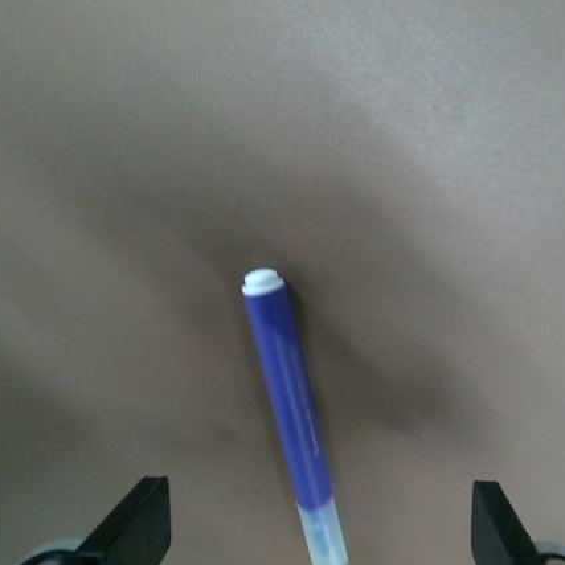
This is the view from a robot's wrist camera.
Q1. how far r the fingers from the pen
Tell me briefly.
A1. 40 mm from the fingertips.

